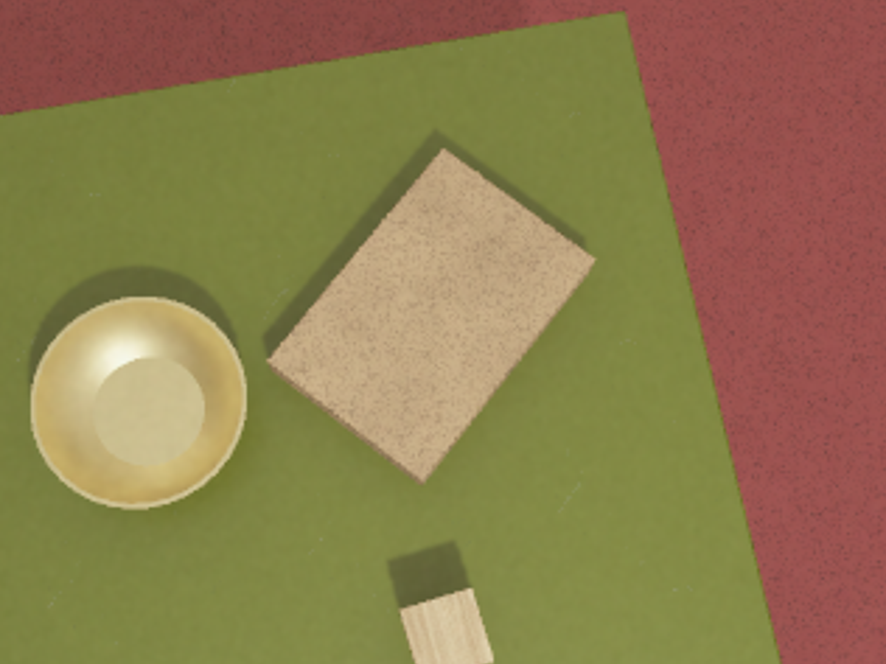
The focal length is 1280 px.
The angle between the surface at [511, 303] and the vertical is 90 degrees.
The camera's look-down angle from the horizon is 75 degrees.
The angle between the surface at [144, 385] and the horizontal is 0 degrees.
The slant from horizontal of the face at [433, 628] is 0 degrees.
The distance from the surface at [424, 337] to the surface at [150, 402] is 184 millimetres.
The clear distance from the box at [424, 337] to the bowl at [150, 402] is 18 millimetres.
